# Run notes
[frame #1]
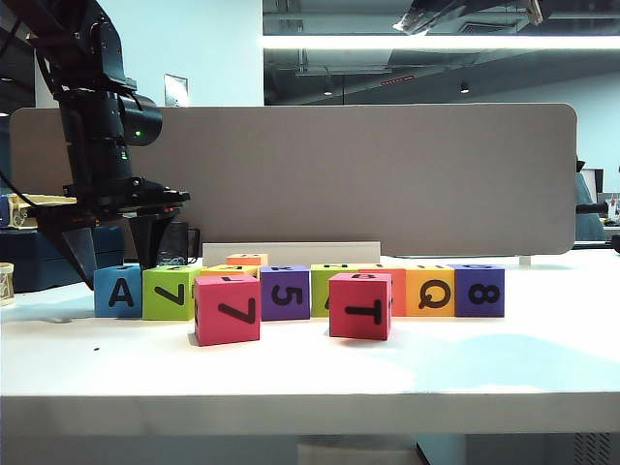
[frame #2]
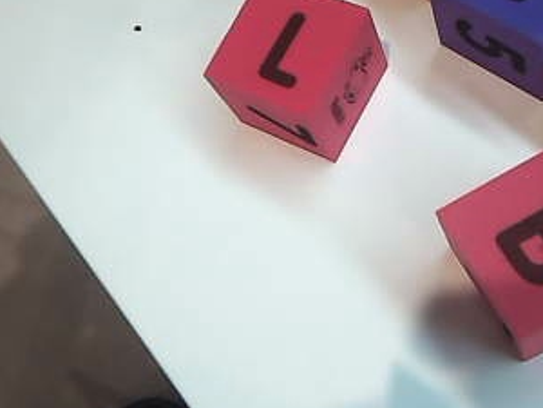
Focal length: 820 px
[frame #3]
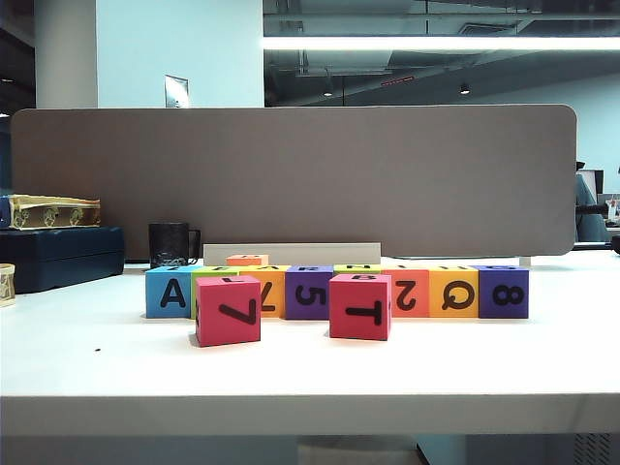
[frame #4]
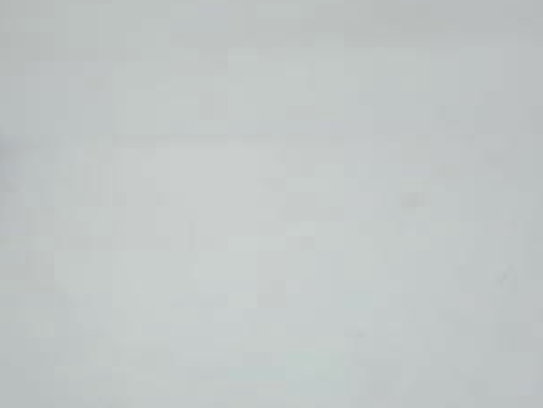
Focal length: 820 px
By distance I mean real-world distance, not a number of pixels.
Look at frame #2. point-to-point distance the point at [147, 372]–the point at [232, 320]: 87.0 cm
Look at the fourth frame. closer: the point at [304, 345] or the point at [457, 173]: the point at [304, 345]
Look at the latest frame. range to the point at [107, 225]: 28.4 cm
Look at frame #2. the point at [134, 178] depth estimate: 38.4 cm
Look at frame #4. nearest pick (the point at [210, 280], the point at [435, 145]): the point at [210, 280]
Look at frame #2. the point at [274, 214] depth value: 35.9 cm
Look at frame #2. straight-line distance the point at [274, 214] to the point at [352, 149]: 4.4 cm
